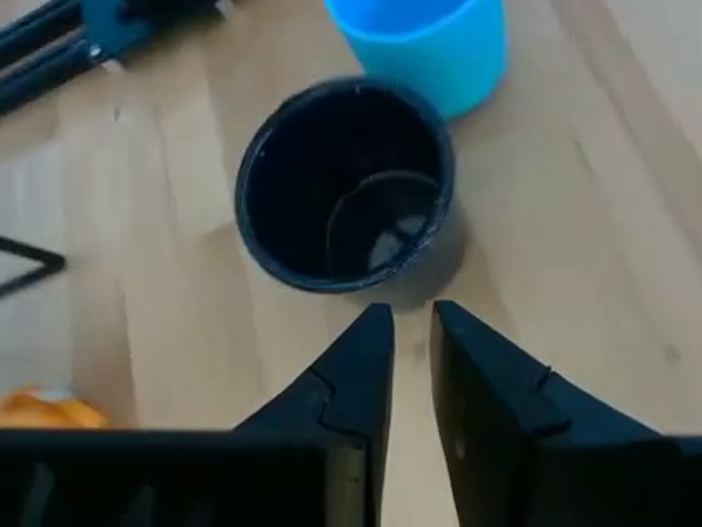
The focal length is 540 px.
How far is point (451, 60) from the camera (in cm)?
26.4
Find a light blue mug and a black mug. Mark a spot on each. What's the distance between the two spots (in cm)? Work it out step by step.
Light blue mug: at (413, 0), depth ≈ 29.1 cm
Black mug: at (346, 177), depth ≈ 31.8 cm
Difference in the image plane ≈ 10.0 cm
Depth difference = 31.8 − 29.1 = 2.7 cm
Distance = √(difference in the image plane² + depth difference²) = √(10.0² + 2.7²) = 10.4 cm
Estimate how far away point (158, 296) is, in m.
0.357
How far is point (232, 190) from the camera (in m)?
0.366
